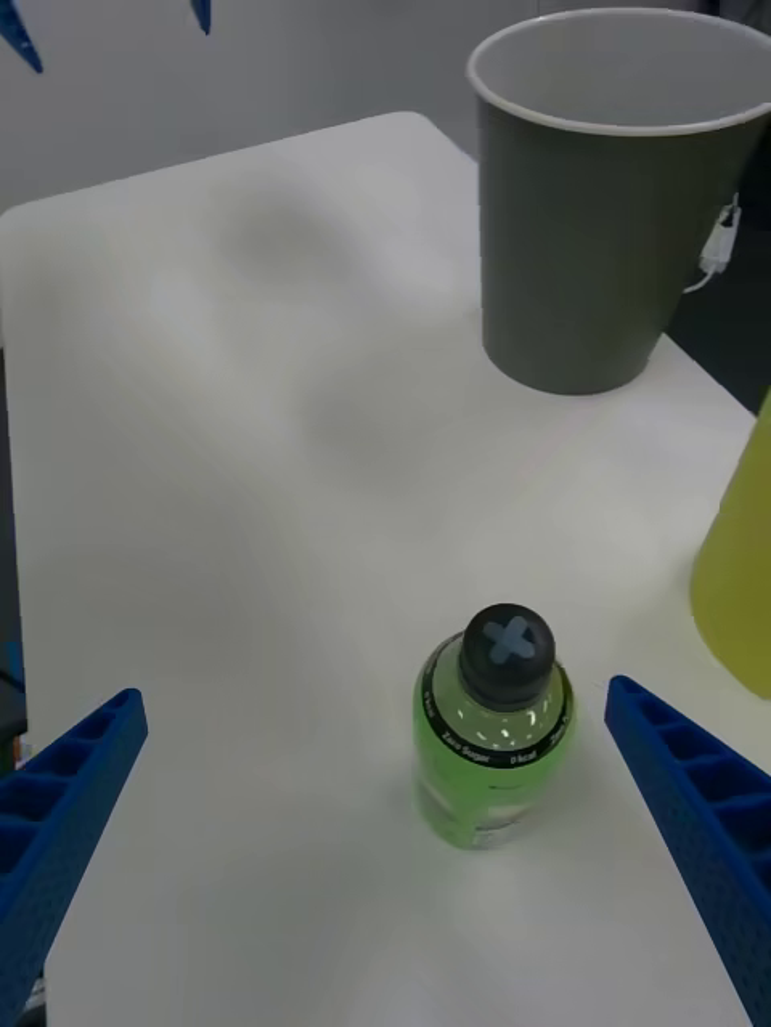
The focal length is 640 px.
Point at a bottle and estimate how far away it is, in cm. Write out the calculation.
Location: (493, 738)
Edges: (413, 726), (569, 726)
Size in pixels = 569 - 413 = 156 px
Actual size: about 5.7 cm
Distance from the camera = focal length * actual size / size in pixels = 640 * 5.7 / 156 = 23.4 cm
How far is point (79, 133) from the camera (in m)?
1.493
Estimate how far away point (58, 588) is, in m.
0.462
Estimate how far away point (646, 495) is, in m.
0.489
